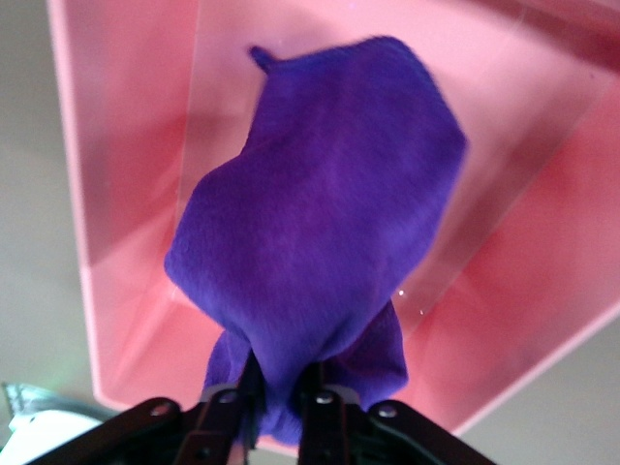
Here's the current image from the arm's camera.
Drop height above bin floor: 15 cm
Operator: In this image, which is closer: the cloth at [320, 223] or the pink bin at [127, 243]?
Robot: the cloth
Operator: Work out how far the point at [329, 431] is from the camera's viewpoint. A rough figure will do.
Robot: 10 cm
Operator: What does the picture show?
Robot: A black gripper is holding a purple cloth above a pink container.
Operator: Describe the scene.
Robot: A black two-fingered gripper holds a purple cloth over a pink plastic container. The container sits on a plain grayish surface. Part of a pale, shiny object shows at the lower left edge.
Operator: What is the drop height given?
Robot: 15 cm
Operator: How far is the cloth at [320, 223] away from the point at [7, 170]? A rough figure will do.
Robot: 27 cm
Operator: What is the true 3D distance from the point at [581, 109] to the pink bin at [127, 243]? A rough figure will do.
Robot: 27 cm
